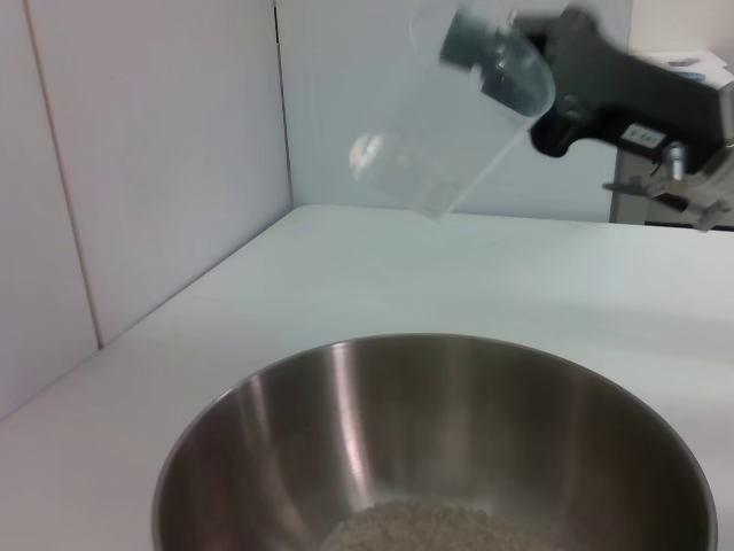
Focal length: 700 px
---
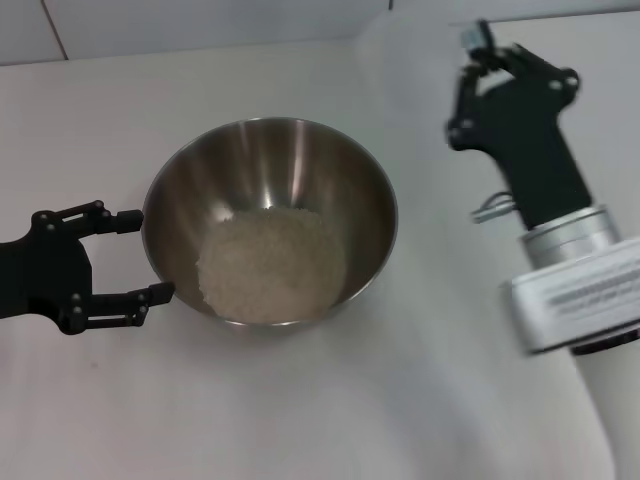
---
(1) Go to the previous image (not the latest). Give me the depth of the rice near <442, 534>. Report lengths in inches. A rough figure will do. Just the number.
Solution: 15
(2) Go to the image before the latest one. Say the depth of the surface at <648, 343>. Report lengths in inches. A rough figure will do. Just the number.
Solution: 22
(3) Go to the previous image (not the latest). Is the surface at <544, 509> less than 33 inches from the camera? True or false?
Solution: true
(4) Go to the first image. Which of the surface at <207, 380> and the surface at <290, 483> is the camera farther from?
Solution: surface at <207, 380>
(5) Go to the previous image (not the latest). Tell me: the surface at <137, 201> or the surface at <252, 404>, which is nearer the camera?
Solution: surface at <252, 404>
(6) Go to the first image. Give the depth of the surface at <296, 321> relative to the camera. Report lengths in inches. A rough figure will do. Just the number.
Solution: 24
